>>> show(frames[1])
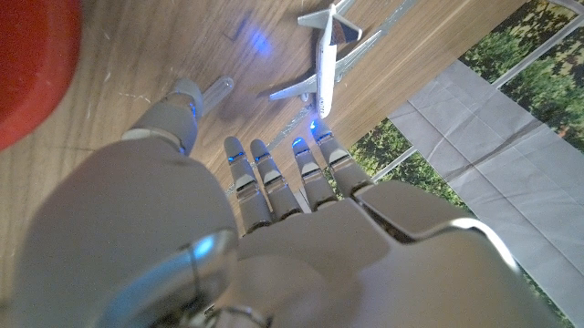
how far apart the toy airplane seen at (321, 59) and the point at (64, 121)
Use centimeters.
about 18.8 centimeters

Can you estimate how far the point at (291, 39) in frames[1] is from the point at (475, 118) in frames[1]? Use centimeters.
about 39.2 centimeters

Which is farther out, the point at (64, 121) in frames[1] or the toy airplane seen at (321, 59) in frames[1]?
the toy airplane seen at (321, 59) in frames[1]

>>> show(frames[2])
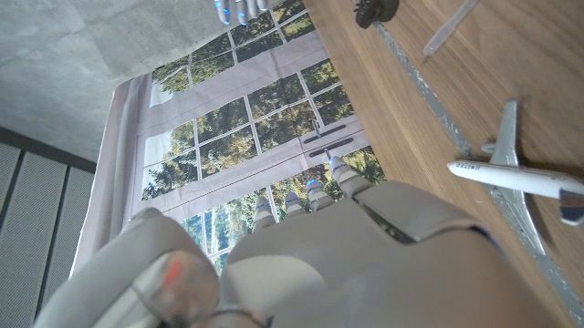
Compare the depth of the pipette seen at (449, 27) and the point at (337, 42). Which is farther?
the point at (337, 42)

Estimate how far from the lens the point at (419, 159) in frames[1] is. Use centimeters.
about 41.6 centimeters

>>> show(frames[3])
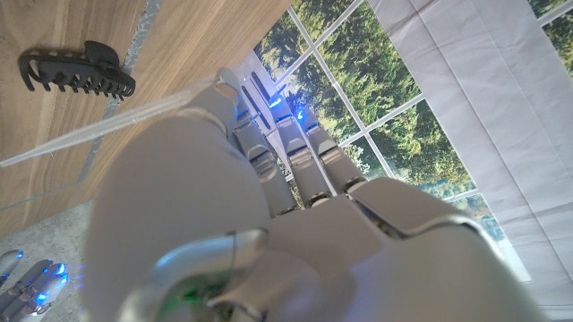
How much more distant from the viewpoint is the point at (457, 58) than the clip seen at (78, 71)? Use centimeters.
about 11.5 centimeters

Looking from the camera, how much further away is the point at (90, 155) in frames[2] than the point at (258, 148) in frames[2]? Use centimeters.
about 70.5 centimeters

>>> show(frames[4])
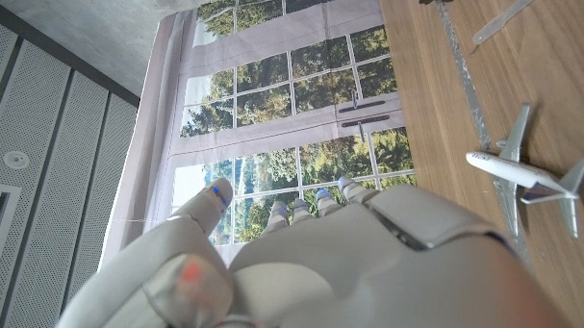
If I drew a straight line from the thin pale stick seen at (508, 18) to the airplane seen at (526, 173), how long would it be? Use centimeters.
about 14.6 centimeters

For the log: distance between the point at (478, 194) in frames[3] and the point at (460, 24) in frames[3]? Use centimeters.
about 27.7 centimeters

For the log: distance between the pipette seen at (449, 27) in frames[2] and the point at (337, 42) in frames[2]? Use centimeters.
about 39.1 centimeters

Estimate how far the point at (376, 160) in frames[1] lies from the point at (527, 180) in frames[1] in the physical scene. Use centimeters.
about 23.1 centimeters

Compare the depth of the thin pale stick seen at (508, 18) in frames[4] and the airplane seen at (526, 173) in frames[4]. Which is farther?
the thin pale stick

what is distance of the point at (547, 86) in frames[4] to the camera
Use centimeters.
about 18.7 centimeters

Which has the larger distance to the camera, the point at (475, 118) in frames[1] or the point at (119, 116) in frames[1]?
the point at (475, 118) in frames[1]

